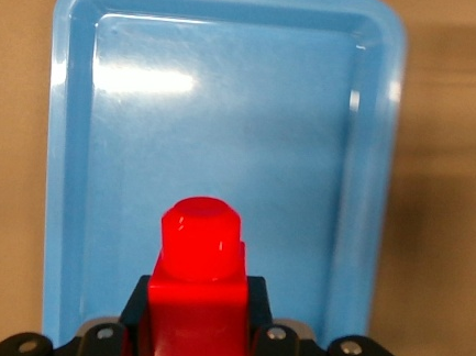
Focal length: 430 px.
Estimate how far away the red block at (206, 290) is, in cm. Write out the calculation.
True size: about 3.2 cm
Edges: (147, 290), (247, 290)
Size in the image = 247 - 147 = 100 px
Distance = focal length * true size / size in the image = 430 * 3.2 / 100 = 13.8 cm
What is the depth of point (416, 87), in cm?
34.9
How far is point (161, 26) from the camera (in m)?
0.34
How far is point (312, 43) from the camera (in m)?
0.34
